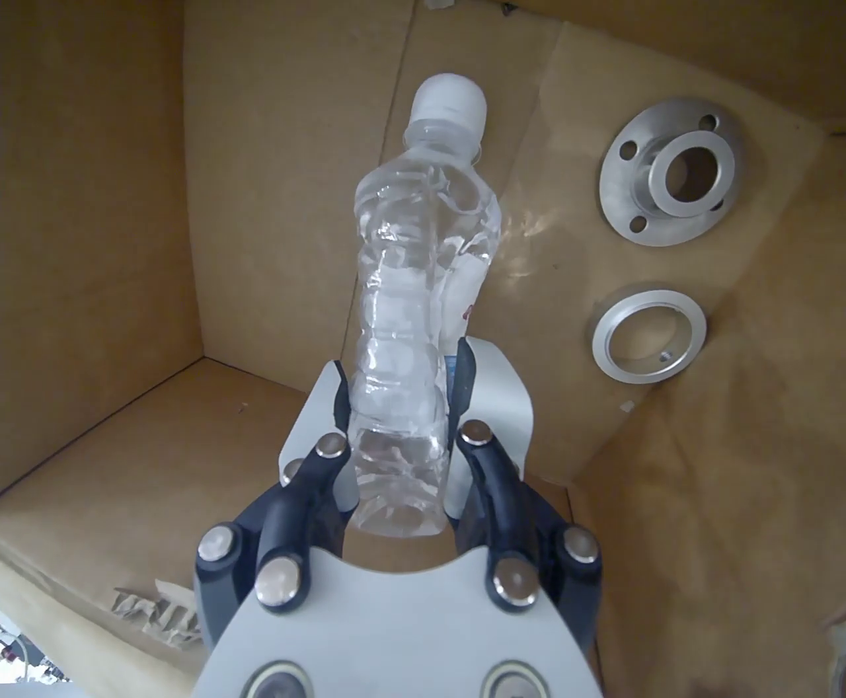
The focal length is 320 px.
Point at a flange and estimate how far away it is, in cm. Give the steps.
Location: (642, 195)
Opposite edges: (671, 99), (671, 244)
Size in the image = 244 - 99 = 145 px
Real size ~ 5.8 cm
Distance = focal length * real size / size in the image = 320 * 5.8 / 145 = 12.8 cm
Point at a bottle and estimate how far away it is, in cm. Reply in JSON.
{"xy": [404, 369], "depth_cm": 9.7}
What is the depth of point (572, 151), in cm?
13.1
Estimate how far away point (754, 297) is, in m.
0.128
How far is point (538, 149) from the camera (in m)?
0.134
